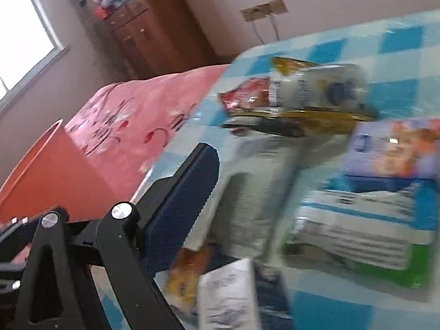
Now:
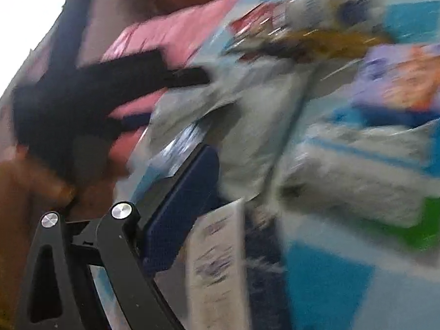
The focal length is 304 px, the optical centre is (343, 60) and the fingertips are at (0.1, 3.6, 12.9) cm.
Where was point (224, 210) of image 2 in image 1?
[233, 266]
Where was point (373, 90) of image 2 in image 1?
[361, 160]
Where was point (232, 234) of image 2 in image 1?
[243, 286]
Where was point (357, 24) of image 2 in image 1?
[343, 103]
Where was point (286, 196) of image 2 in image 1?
[287, 255]
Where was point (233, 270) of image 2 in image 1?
[247, 318]
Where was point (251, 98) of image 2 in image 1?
[248, 168]
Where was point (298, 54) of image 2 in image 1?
[290, 129]
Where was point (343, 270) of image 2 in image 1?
[344, 311]
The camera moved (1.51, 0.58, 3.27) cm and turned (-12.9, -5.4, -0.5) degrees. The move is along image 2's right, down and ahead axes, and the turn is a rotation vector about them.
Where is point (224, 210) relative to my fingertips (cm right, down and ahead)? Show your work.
In image 1: (233, 266)
Lens distortion: too large to triangulate
Depth by eye ~ 16.2 cm
Right of the camera ~ -7.4 cm
Down from the camera ~ 9.3 cm
From the fingertips = (right, down, depth) - fingertips = (-7.4, 9.3, 16.2) - (0.1, 3.6, 12.9) = (-7.5, 5.7, 3.3) cm
Between the fingers? no
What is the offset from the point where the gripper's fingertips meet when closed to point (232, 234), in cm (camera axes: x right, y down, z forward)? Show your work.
In image 1: (243, 286)
Lens distortion: too large to triangulate
Depth by eye ~ 14.4 cm
Right of the camera ~ -6.3 cm
Down from the camera ~ 9.9 cm
From the fingertips = (right, down, depth) - fingertips = (-6.3, 9.9, 14.4) - (0.1, 3.6, 12.9) = (-6.4, 6.3, 1.5) cm
Between the fingers? no
